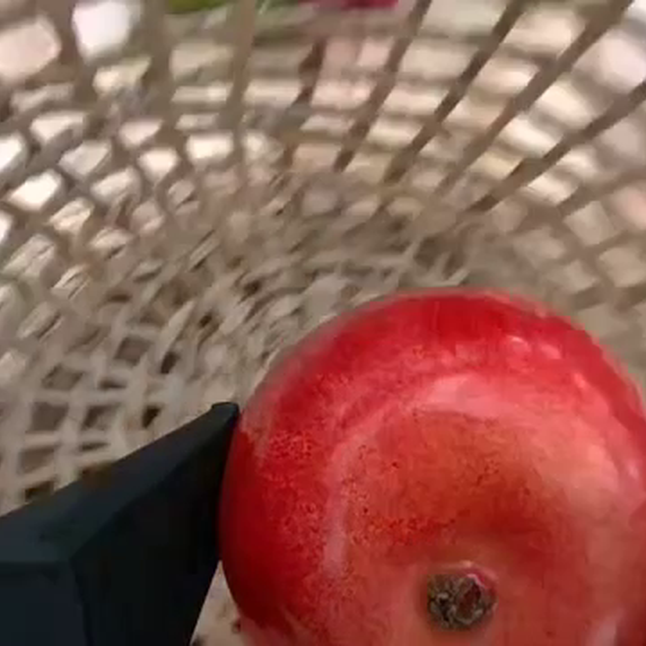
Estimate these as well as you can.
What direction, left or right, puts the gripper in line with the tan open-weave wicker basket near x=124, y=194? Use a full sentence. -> Compared with the jaws, the tan open-weave wicker basket near x=124, y=194 is off to the left.
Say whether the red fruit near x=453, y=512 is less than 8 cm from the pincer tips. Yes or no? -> Yes
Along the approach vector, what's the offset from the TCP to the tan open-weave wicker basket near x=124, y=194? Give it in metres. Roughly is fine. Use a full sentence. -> Along the tool axis, the tan open-weave wicker basket near x=124, y=194 sits beyond the tool tip by 0.13 m.
